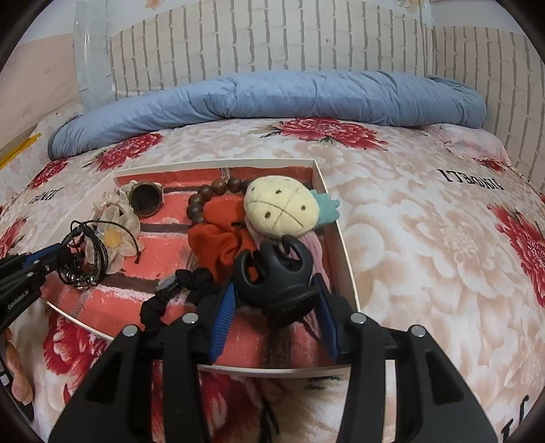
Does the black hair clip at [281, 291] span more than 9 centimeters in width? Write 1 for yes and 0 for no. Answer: 0
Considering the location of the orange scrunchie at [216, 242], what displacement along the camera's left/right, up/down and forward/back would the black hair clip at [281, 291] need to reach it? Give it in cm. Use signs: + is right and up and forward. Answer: -4.4, +2.3, +3.5
